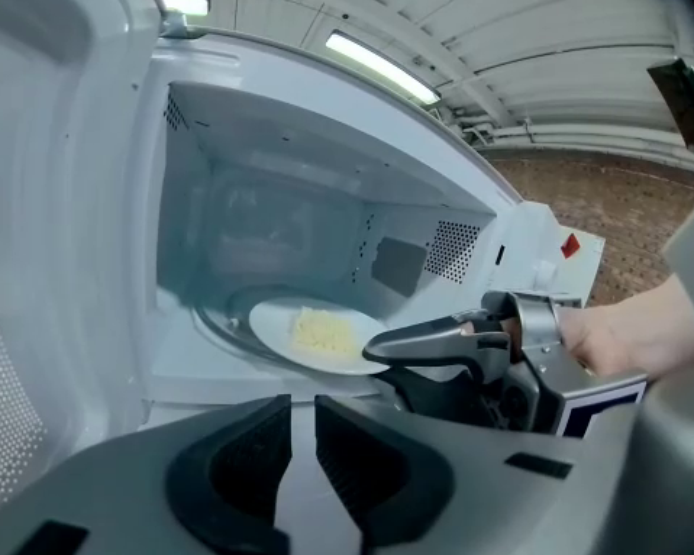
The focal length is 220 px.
Along the camera's viewing axis, the surface at (423, 120) is 13.4 centimetres out.
In camera coordinates, the surface at (280, 206) has a depth of 35.2 centimetres.
The surface at (218, 252) lies at roughly 32.2 centimetres from the camera.
From the camera's viewpoint, the farther of the surface at (284, 199) and the surface at (484, 286) is the surface at (284, 199).
The camera depth at the surface at (442, 325) is 16.1 centimetres.
